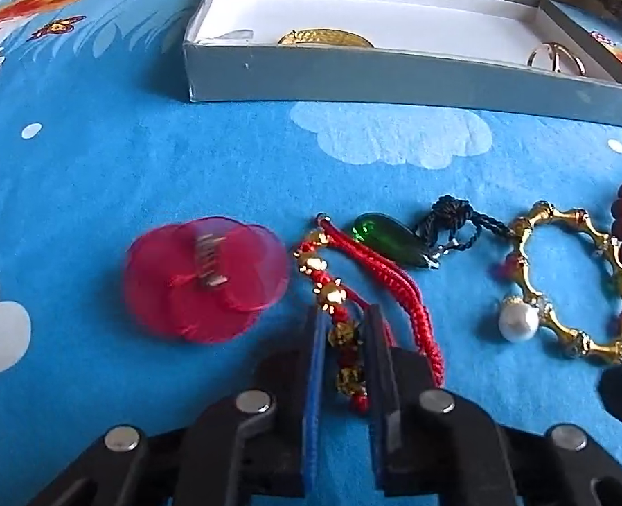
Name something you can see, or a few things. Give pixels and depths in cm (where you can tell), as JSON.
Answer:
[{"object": "pink flower clip", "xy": [206, 276], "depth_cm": 11.6}, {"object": "grey box", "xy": [403, 79], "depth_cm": 19.7}, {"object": "red cord bracelet", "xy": [406, 290]}]

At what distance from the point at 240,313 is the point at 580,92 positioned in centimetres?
22.6

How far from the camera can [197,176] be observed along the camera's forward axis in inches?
6.76

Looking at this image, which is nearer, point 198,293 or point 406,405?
point 406,405

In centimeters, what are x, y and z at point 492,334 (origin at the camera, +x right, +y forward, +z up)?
(6.1, 13.5, -2.9)

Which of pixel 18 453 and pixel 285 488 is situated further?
pixel 18 453

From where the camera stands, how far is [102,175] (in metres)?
0.170

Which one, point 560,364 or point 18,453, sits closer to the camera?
point 18,453

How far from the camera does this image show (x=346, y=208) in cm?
16.6

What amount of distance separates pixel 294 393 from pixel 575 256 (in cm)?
13.7

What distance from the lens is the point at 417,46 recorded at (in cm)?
25.5

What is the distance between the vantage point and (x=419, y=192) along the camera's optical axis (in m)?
0.173

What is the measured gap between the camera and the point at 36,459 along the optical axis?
9.9 centimetres

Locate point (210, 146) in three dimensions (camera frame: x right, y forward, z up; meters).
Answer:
(-0.045, 0.183, 0.047)

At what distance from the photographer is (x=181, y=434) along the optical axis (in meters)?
0.080

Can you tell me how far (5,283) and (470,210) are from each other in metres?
0.184

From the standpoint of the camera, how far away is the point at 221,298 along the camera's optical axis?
117mm

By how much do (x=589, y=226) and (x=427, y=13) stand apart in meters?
0.234
